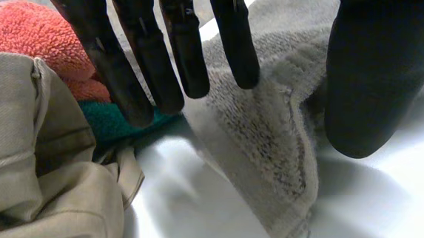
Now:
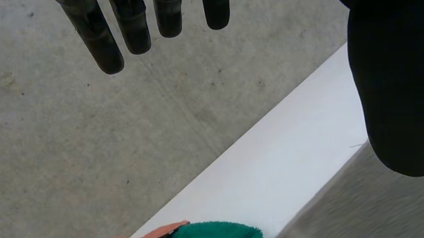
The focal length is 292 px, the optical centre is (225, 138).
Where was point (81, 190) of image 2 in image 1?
hidden
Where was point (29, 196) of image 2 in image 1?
out of view
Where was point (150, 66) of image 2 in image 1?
out of view
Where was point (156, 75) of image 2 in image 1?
out of view
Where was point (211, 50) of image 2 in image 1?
out of view
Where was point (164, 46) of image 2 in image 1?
out of view
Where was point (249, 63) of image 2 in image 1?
out of view
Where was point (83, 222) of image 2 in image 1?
hidden
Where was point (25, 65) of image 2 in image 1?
out of view
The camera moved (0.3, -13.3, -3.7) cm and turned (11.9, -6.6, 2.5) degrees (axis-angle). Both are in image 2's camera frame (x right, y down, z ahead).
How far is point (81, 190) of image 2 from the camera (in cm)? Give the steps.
In image 1: hidden, so can't triangulate
Estimated depth ≈ 62.5 cm
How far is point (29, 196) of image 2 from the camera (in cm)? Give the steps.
In image 1: out of view, so can't triangulate
Estimated depth ≈ 58.8 cm
